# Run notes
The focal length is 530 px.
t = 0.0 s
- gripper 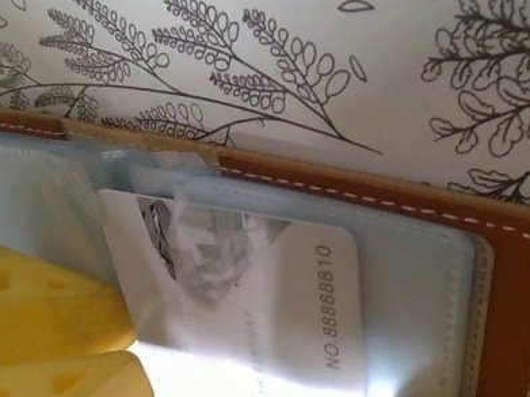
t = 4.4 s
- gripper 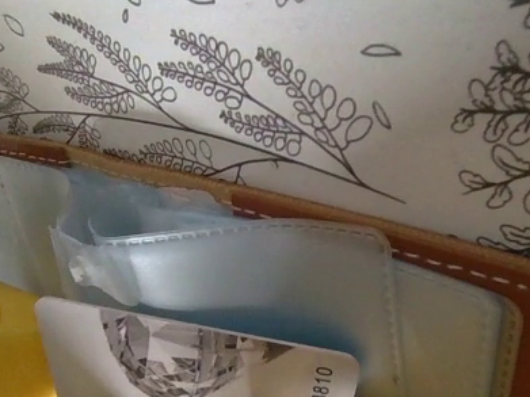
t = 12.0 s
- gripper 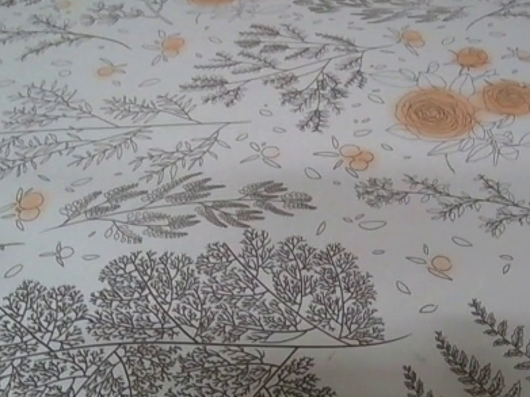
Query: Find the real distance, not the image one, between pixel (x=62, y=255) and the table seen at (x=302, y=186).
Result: roughly 4.0in
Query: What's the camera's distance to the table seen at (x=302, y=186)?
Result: Maybe 9.1in.
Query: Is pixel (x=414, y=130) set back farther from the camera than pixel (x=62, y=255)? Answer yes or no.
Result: yes
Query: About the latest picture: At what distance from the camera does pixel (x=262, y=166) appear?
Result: Looks like 9.6in.
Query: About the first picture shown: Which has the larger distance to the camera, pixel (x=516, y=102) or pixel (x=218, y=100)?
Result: Pixel (x=218, y=100) is further away.
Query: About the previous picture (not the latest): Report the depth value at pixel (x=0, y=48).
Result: Roughly 4.4in from the viewpoint.
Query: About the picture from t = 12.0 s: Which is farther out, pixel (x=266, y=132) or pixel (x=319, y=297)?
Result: Pixel (x=266, y=132) is more distant.
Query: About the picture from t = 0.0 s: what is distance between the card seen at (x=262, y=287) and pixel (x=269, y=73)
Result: Best guess: 1.4in.
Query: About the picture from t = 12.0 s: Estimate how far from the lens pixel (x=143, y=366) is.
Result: About 7.1in.
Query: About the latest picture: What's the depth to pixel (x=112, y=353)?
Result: Looks like 7.3in.
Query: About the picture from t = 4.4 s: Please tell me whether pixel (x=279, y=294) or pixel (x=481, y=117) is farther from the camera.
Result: It's pixel (x=279, y=294).
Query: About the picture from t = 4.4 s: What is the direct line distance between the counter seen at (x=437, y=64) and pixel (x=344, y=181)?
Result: About 0.8in apart.
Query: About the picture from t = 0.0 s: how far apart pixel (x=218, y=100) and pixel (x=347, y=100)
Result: 1.0in
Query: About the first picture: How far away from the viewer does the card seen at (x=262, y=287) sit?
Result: Estimated at 3.6in.
